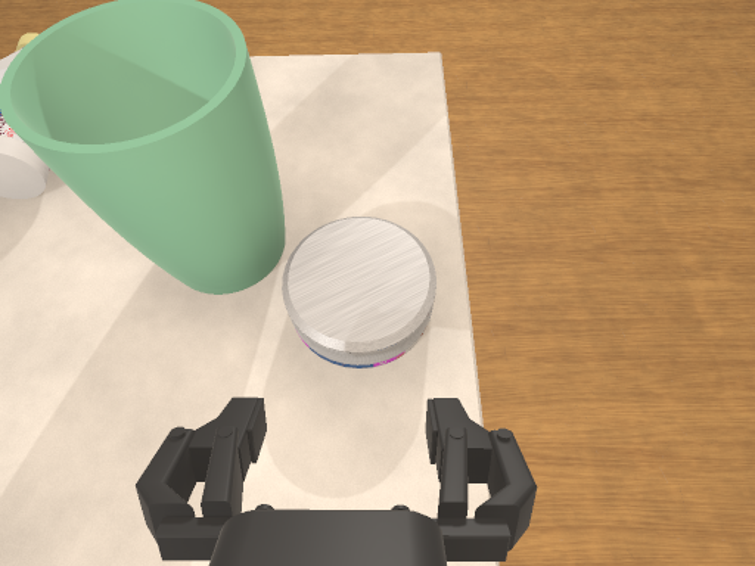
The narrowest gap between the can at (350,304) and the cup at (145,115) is 1.5 cm.
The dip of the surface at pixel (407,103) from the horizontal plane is 0°.
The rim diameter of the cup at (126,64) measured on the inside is 8.8 cm.
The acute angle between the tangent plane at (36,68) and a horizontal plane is 90°.
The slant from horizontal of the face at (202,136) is 90°.
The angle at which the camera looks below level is 62°.
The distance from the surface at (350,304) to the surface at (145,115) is 15.3 cm.
